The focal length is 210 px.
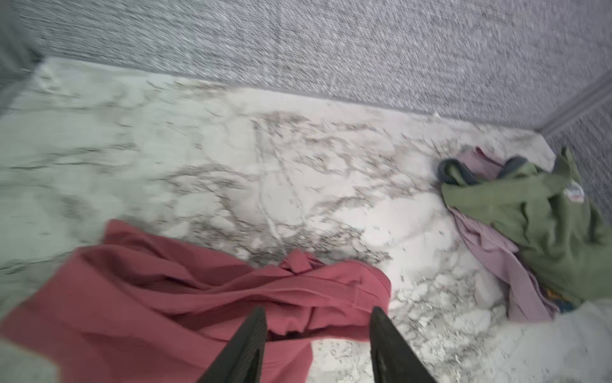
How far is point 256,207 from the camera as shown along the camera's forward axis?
1.021 ft

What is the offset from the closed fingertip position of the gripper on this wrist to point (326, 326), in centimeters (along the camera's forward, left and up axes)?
(14.8, -1.3, -8.6)

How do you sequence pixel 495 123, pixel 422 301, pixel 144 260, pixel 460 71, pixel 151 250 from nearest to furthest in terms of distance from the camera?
pixel 144 260, pixel 151 250, pixel 422 301, pixel 460 71, pixel 495 123

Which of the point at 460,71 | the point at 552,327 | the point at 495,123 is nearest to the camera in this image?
the point at 552,327

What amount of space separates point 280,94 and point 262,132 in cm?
10.5

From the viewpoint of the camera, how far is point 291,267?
253mm

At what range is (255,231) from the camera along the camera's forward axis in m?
0.296

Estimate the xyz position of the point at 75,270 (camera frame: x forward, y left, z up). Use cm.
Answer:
(18.5, 20.8, -5.9)

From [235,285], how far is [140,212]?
0.525ft

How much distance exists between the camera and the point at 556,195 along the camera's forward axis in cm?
33.1

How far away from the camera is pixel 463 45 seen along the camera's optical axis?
435mm

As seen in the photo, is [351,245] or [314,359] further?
[351,245]

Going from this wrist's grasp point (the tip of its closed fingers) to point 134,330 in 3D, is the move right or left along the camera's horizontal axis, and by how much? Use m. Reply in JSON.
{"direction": "left", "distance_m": 0.158}

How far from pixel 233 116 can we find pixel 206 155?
91 mm

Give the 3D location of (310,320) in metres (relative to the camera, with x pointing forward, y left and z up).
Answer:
(0.237, 0.005, -0.128)

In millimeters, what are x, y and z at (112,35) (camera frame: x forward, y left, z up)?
(366, 346, 257)

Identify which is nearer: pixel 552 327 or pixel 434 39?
pixel 552 327

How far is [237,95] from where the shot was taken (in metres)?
0.405

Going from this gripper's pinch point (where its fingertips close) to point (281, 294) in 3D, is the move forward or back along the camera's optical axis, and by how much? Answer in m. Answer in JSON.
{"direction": "forward", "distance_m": 0.137}

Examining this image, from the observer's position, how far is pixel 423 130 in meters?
0.486

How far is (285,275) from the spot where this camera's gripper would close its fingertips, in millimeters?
160

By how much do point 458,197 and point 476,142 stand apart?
0.785ft

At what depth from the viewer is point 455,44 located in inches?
17.02

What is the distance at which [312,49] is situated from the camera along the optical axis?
41.6 cm

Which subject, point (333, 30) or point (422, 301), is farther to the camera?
point (333, 30)

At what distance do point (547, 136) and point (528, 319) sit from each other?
60.1 cm

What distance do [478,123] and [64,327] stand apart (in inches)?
30.90
